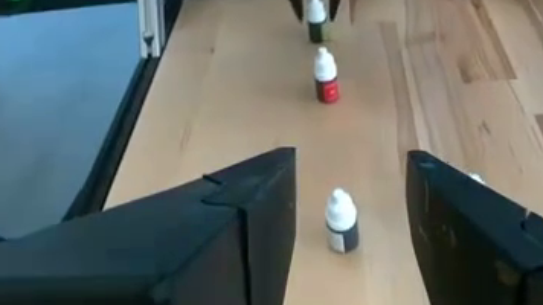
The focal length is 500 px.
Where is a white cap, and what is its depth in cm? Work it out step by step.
Pixel: (342, 212)
Opposite edges: (341, 189), (341, 231)
Apparent size = 231 − 189 = 42 px
Actual size ≈ 2.5 cm
Depth = focal length × actual size ÷ apparent size = 500 × 2.5 ÷ 42 = 29.8 cm
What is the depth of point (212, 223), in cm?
6.1
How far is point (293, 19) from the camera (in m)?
0.501
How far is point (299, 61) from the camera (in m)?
0.447
